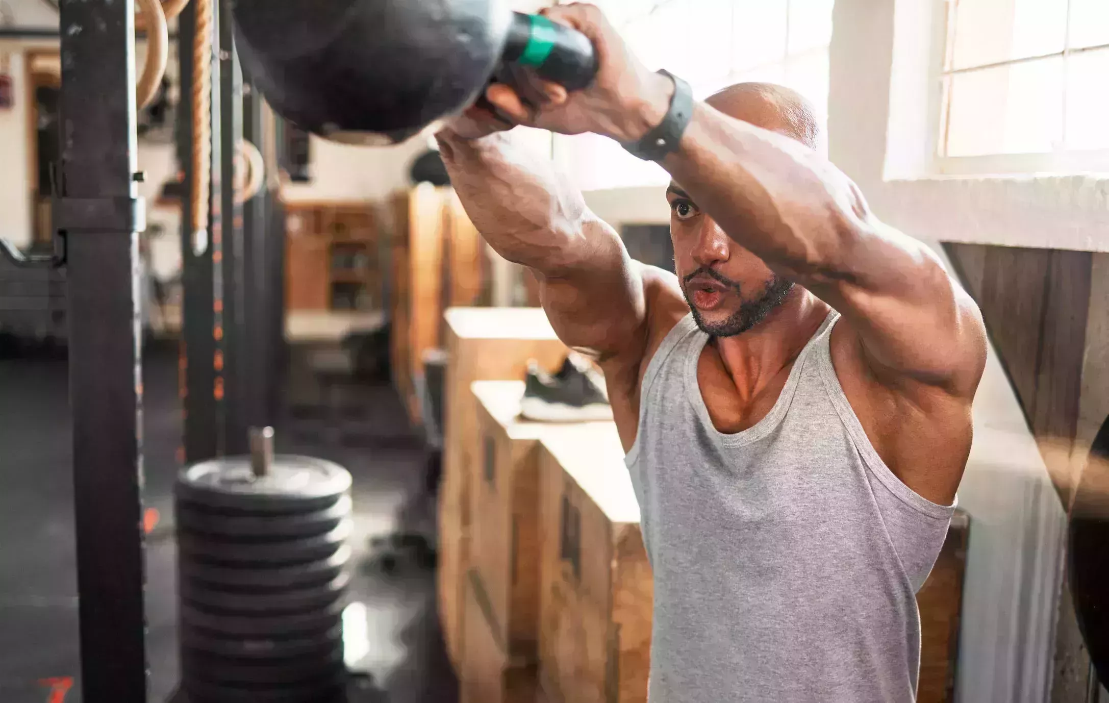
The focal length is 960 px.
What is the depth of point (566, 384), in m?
2.252
